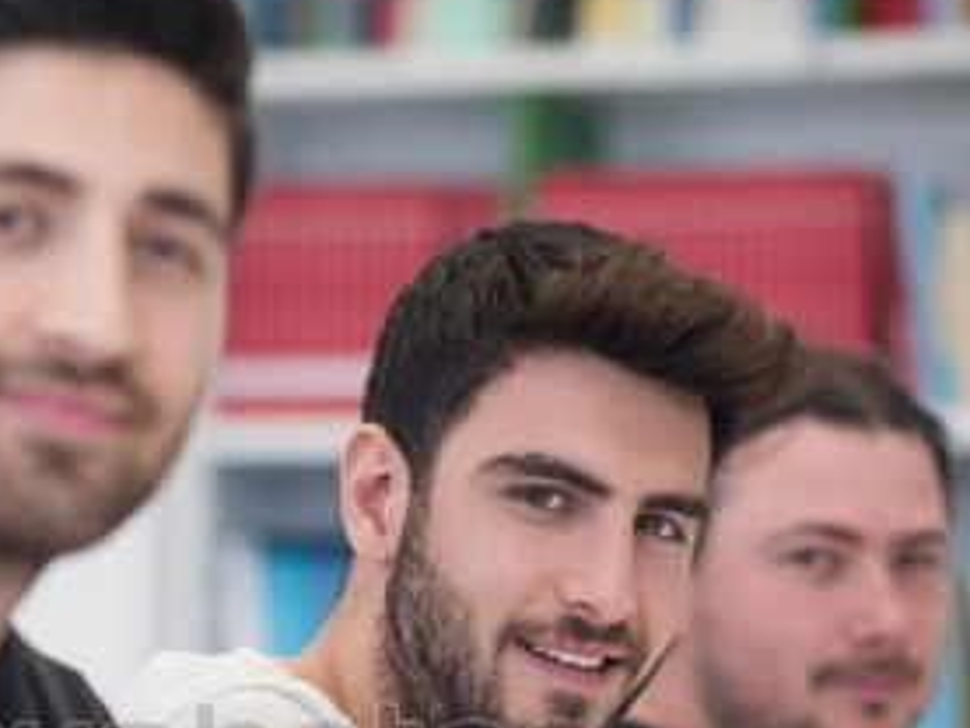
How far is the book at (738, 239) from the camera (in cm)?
361.7
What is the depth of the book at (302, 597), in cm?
375.6
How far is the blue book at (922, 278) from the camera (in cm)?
363.9
